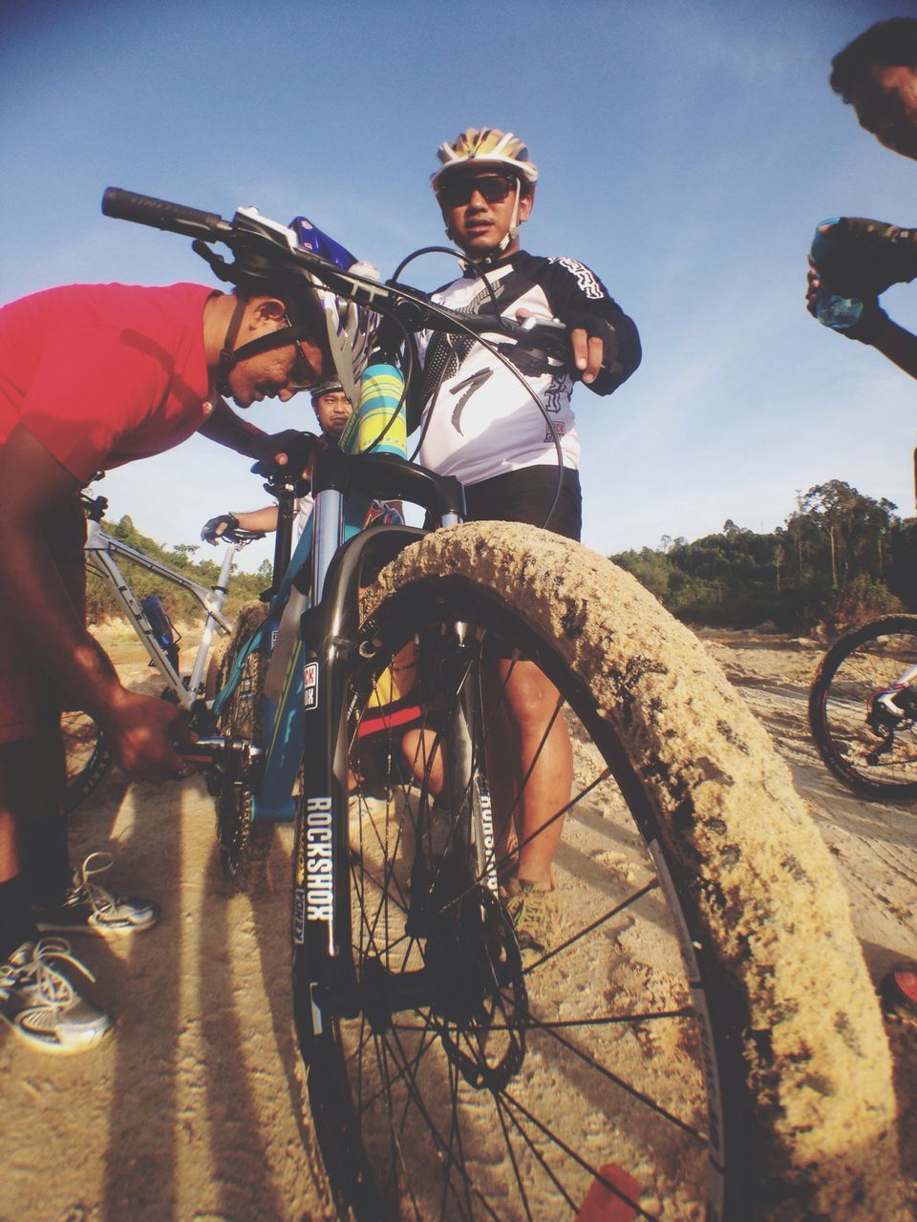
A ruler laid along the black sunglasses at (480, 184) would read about 15 centimeters.
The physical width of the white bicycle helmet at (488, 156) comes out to 22 centimeters.
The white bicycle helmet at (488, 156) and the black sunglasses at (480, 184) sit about 5 centimeters from each other.
